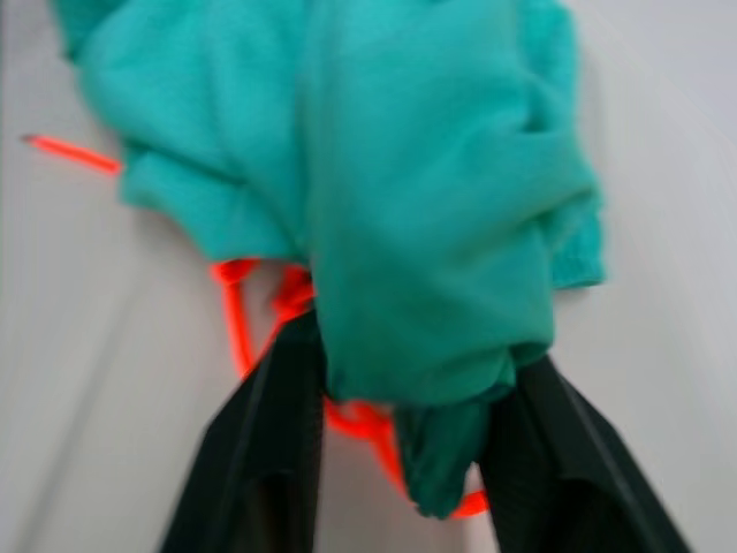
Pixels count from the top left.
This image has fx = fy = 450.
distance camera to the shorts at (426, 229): 6.2 centimeters
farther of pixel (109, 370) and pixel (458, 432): Pixel (109, 370)
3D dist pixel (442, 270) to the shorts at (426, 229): 0.6 centimeters
